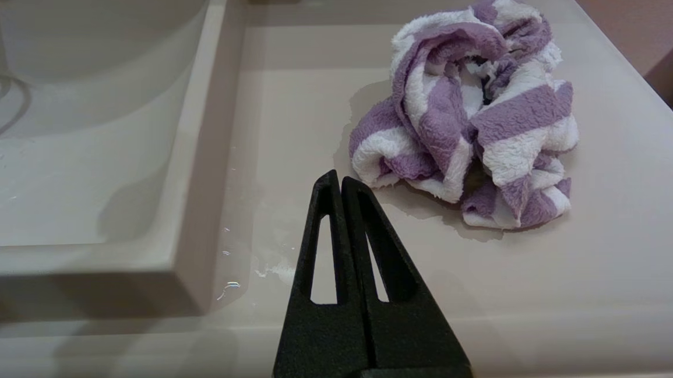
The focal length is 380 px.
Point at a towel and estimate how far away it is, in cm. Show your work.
Position in the image: (465, 119)
Opposite edges: (390, 73), (577, 144)
Span in the image = sqrt((577 - 390)^2 + (144 - 73)^2) = 200 px
True span ≈ 13.6 cm
Depth = focal length * true span / span in the image = 380 * 13.6 / 200 = 25.8 cm
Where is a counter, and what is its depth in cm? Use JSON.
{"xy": [582, 270], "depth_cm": 22.3}
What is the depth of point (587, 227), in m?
0.24
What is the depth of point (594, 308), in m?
0.21
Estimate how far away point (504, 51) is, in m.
0.24
